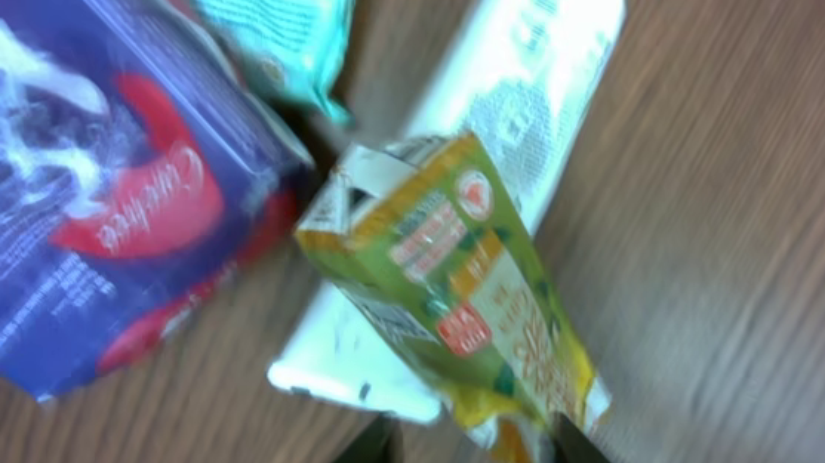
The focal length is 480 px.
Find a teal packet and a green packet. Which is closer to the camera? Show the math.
Teal packet: pixel (285, 34), depth ≈ 16.8 cm
Green packet: pixel (412, 235), depth ≈ 13.1 cm
Compare the depths: 13.1 < 16.8
Closer to the camera: green packet
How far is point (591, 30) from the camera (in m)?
0.17
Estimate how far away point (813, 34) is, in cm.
21.2
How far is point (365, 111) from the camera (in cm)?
20.1
